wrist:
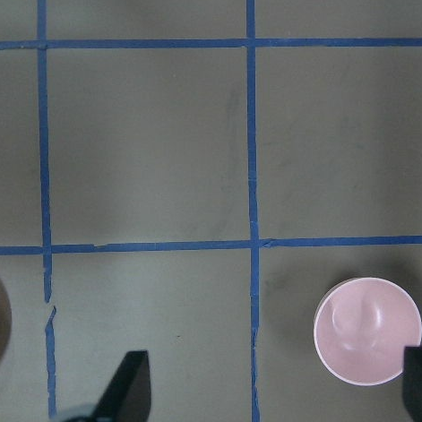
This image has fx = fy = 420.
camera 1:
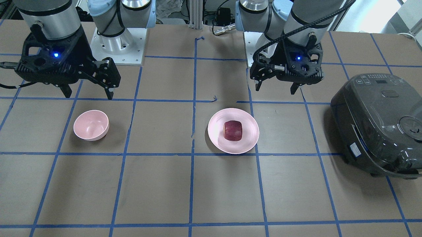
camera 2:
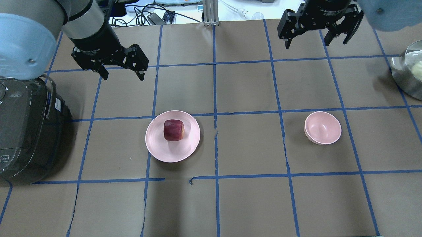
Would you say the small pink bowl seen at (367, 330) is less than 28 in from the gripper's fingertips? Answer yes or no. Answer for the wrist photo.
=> yes
